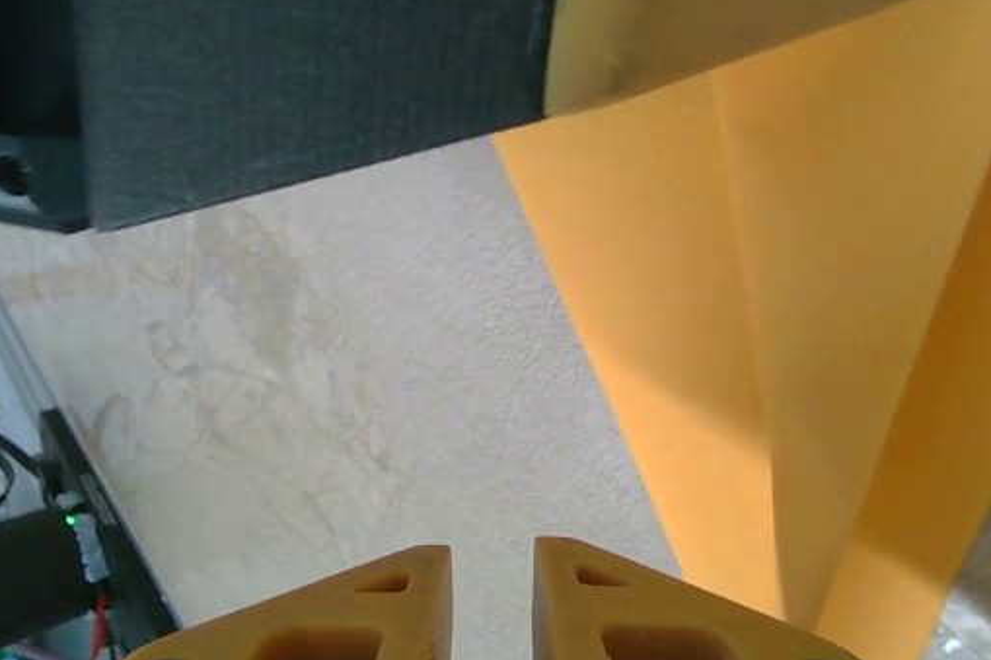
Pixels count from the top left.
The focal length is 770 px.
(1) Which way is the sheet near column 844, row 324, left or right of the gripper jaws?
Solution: Relative to my fingers, the sheet near column 844, row 324 is on my right.
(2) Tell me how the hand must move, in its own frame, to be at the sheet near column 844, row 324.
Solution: Measured from the fingertips in the gripper's own frame, the sheet near column 844, row 324 lies 1.7 inches to the right, 1.0 inches up and 0.7 inches forward.
